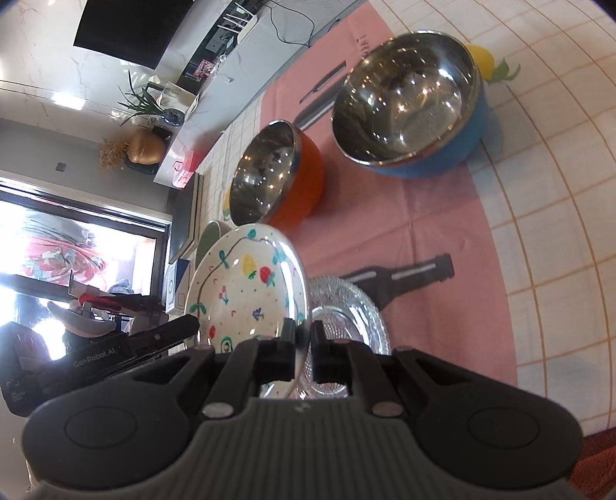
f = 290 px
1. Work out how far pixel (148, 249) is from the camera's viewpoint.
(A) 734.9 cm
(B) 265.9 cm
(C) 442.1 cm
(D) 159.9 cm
(B) 265.9 cm
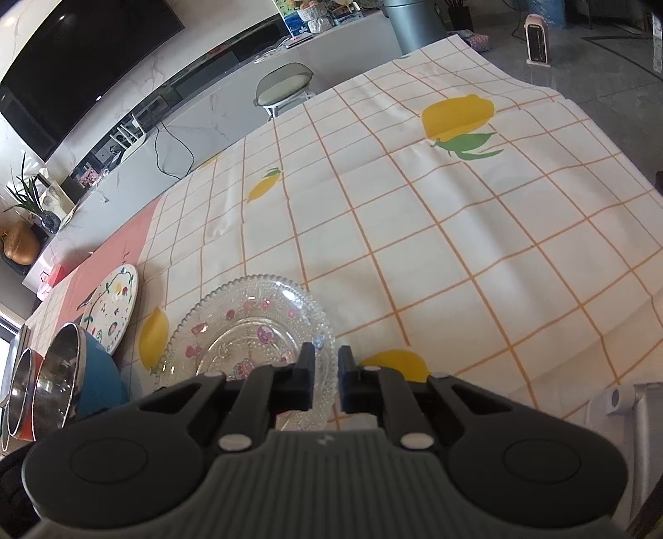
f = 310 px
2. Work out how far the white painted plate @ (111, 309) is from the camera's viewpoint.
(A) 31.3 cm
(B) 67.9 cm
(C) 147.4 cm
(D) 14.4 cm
(A) 31.3 cm
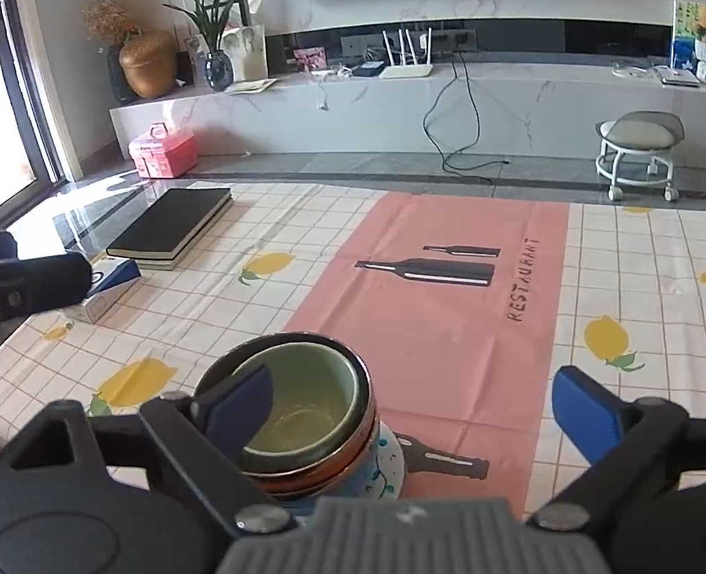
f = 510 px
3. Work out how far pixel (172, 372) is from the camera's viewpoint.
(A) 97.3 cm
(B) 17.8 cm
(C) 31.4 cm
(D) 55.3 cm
(D) 55.3 cm
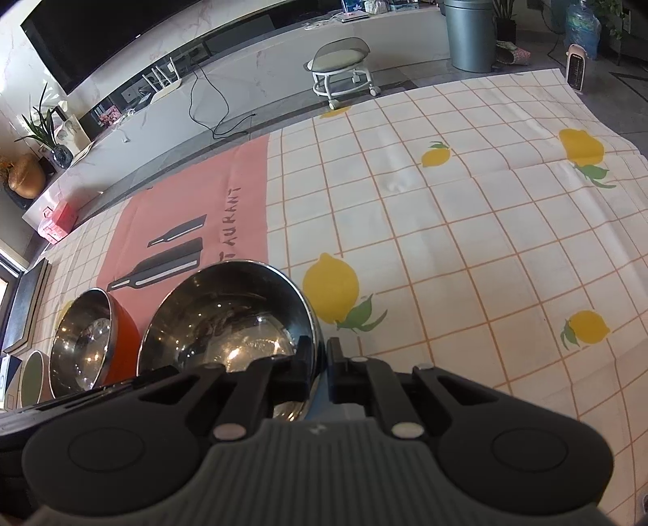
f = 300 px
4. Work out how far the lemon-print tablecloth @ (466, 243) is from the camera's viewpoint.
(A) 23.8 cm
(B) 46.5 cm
(A) 23.8 cm
